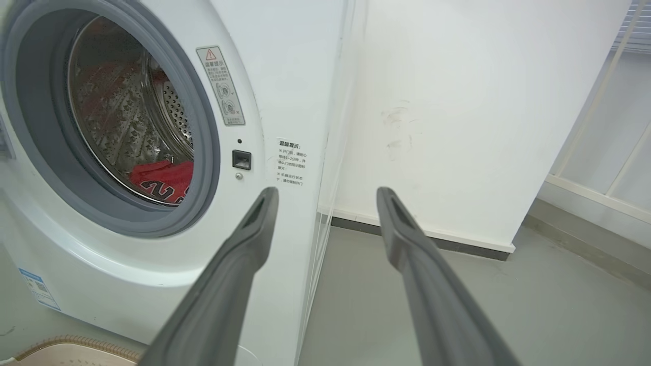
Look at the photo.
> Depth reading at the white wall located at <448, 102>? Answer in a sentence.
I'd say 78.7 centimeters.
> Point <401, 323> vs point <200, 42>: how much deeper into the scene is the first? Tell me briefly.
41.4 centimeters farther.
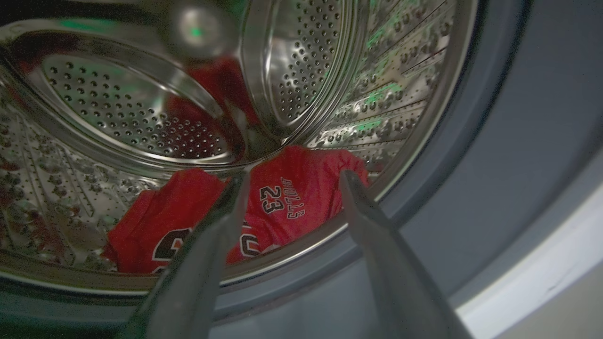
> Depth reading at point <179, 188>? Answer in a sentence.
I'd say 33.9 centimeters.
> The clothes located at <292, 202> vs point <331, 262>: how much deeper into the scene is the first? Tell me briefly.
11.9 centimeters farther.
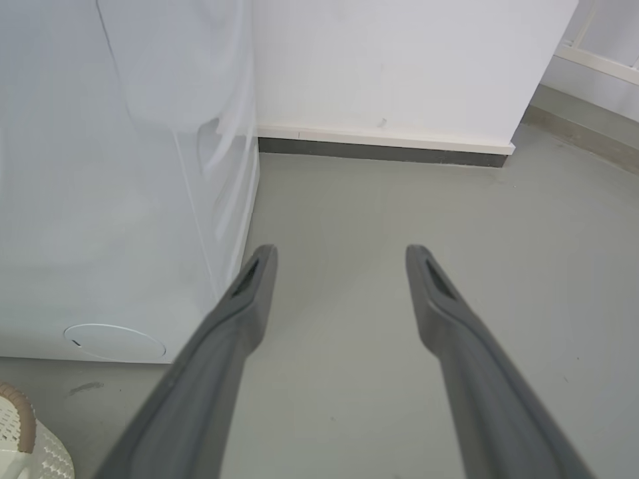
> Depth reading at point <486, 27>? Answer in a sentence.
I'd say 68.7 centimeters.
> Point <466, 122> vs point <277, 340>: how much deeper into the scene is the first? Tell me briefly.
31.6 centimeters farther.
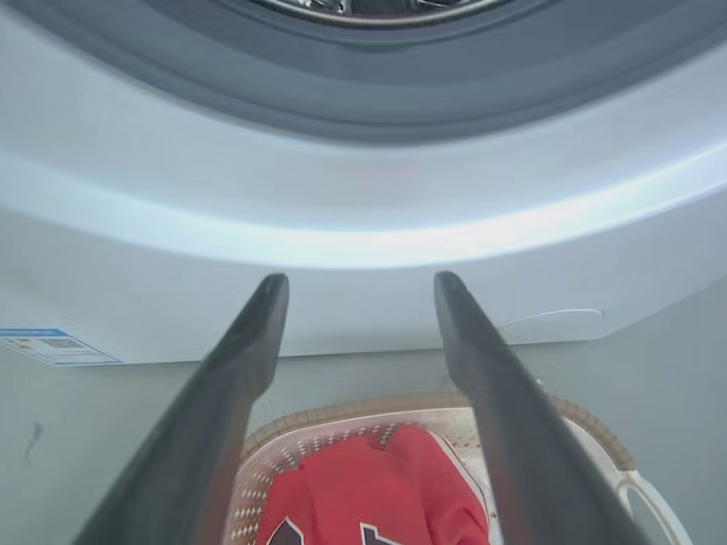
> Depth reading at the clothes located at <371, 493>? Answer in a sentence.
I'd say 25.7 centimeters.
> The blue label located at <45, 344> vs point <588, 194>: how much deeper into the scene is the first? Tell me briefly.
11.9 centimeters farther.
